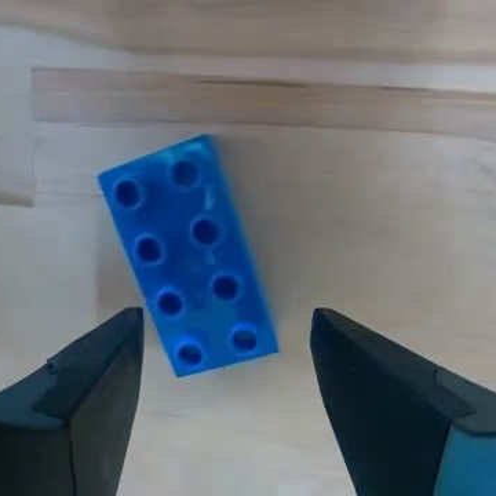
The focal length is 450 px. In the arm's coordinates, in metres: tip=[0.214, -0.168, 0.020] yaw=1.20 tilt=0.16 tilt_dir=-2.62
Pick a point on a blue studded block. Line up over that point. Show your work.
Blue studded block: at (188, 255)
Where the gripper would land: (236, 310)
Error right in the picture ≈ -0.013 m
Error up in the picture ≈ 0.015 m
Picture right, in the arm's axes = (cos(yaw), sin(yaw)) = (cos(1.20), sin(1.20)) = (0.362, 0.932)
Picture up, in the arm's axes = (-sin(yaw), cos(yaw)) = (-0.932, 0.362)
Move = error right × picture right + error up × picture up = -0.013 × (0.362, 0.932) + 0.015 × (-0.932, 0.362) = (-0.019, -0.007) m
Goal = tip + move = (0.214, -0.168) + (-0.019, -0.007) = (0.195, -0.175) m
Distance to move = √((-0.019)² + (-0.007)²) = 0.02025 m
Lined up to begin with (within 0.02 m)? 0.02025 ≥ 0.02, so no
